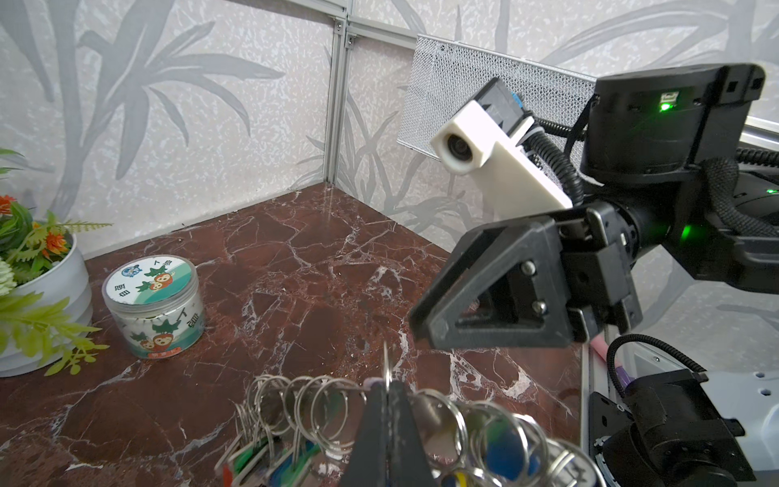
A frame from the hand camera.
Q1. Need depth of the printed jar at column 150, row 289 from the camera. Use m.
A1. Around 0.301 m.

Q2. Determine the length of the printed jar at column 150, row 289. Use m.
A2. Around 0.115 m.

